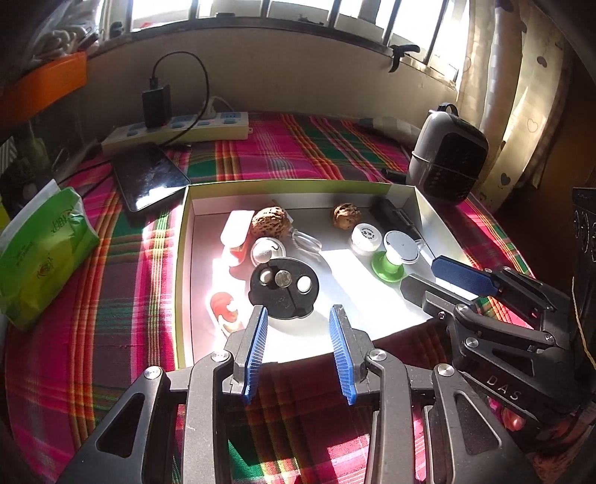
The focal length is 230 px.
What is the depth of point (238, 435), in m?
0.10
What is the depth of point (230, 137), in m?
0.31
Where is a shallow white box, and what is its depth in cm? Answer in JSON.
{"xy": [186, 223], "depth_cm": 16.1}
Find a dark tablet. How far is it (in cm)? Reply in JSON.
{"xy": [149, 175], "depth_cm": 21.8}
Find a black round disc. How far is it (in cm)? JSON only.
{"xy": [283, 294], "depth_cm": 14.7}
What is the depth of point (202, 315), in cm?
14.2
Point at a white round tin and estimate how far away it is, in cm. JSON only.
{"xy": [365, 236], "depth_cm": 19.2}
